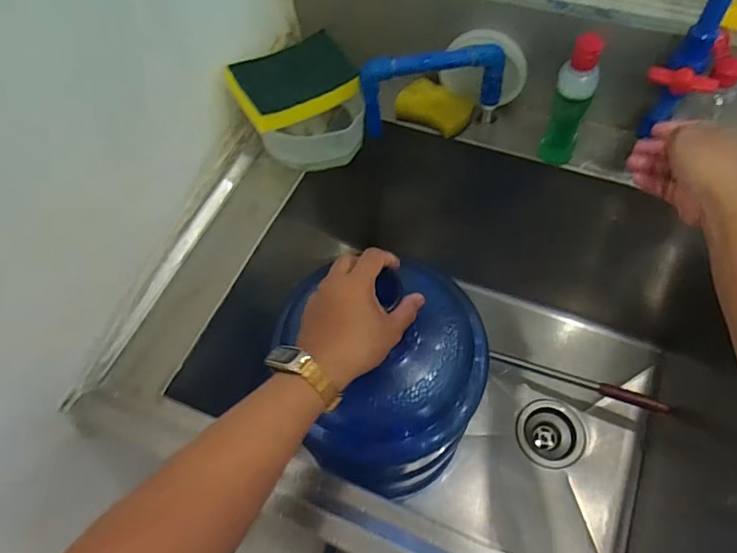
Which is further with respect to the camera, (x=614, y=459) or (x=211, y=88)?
(x=614, y=459)

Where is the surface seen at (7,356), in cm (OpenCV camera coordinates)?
(-31.5, 7.0, 44.6)

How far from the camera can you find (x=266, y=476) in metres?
0.351

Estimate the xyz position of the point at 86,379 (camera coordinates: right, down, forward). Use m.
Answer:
(-0.302, 0.110, 0.544)

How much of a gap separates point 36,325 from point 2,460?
12.5 centimetres

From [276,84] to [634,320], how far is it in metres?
0.774

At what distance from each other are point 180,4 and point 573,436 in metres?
0.870

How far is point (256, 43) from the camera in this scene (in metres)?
0.724

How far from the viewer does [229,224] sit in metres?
0.646

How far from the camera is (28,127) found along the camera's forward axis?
436 mm

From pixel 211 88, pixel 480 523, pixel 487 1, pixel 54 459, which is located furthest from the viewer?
pixel 480 523

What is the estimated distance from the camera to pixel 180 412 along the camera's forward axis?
527mm

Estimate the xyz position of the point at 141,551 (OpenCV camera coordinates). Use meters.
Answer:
(-0.129, 0.156, 0.287)

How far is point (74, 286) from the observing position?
51.1 centimetres

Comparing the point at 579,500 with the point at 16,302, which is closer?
the point at 16,302

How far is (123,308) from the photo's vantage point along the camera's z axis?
1.886ft

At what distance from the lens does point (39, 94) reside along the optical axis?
17.66 inches

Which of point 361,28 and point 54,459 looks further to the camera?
point 361,28

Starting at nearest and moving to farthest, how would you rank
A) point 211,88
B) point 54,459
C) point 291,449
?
point 291,449, point 54,459, point 211,88

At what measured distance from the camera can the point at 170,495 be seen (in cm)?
30.8

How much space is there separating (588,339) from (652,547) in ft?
1.124

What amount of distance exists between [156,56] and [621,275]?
851 millimetres

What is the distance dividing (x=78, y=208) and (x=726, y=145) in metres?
0.587
